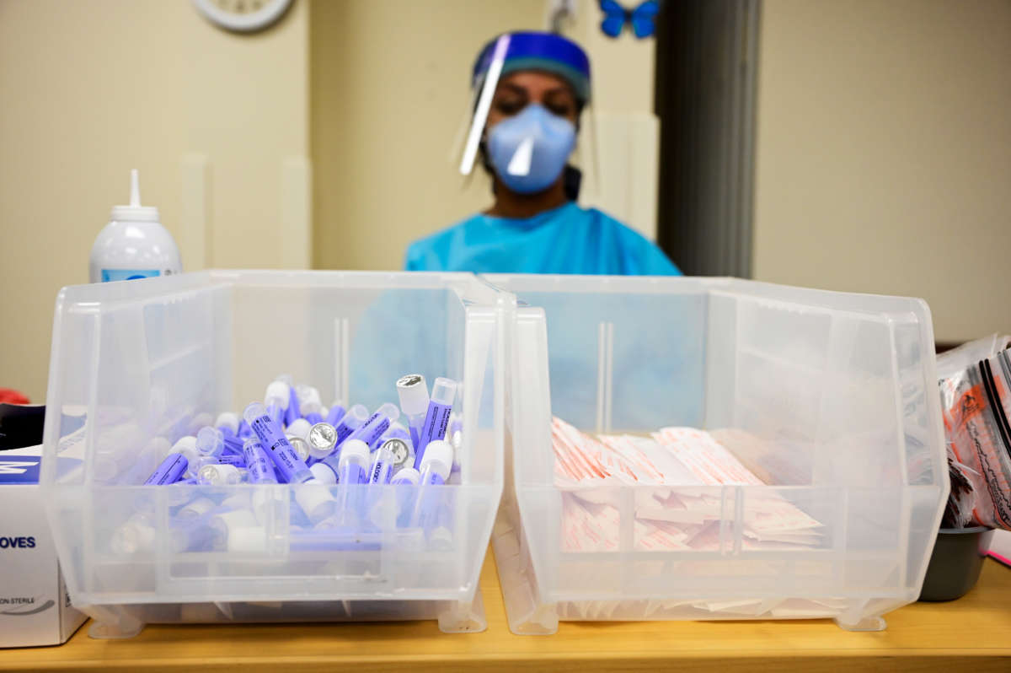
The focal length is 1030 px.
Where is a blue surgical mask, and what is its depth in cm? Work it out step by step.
Location: (531, 148)
Edge pixels: (500, 178), (562, 117)
Span in the image = √((562 - 500)² + (178 - 117)²) = 87 px
Real span ≈ 13.4 cm
Distance = focal length · real span / span in the image = 1030 · 13.4 / 87 = 158.6 cm
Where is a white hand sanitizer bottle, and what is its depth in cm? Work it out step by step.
Location: (133, 243)
Edge pixels: (118, 279), (136, 169)
Span in the image = √((136 - 118)² + (279 - 169)²) = 111 px
Real span ≈ 10.5 cm
Distance = focal length · real span / span in the image = 1030 · 10.5 / 111 = 97.4 cm
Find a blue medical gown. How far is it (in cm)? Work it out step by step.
Location: (540, 244)
Edge pixels: (410, 244), (665, 255)
Span in the image = √((665 - 410)² + (255 - 244)²) = 255 px
Real span ≈ 41.0 cm
Distance = focal length · real span / span in the image = 1030 · 41.0 / 255 = 165.6 cm
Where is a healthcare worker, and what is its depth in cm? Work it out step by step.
Location: (535, 174)
Edge pixels: (521, 32), (545, 271)
Span in the image = √((545 - 521)² + (271 - 32)²) = 240 px
Real span ≈ 38.1 cm
Distance = focal length · real span / span in the image = 1030 · 38.1 / 240 = 163.5 cm
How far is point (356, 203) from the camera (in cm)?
213.6
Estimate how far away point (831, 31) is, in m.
1.90
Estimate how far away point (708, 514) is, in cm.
81.8
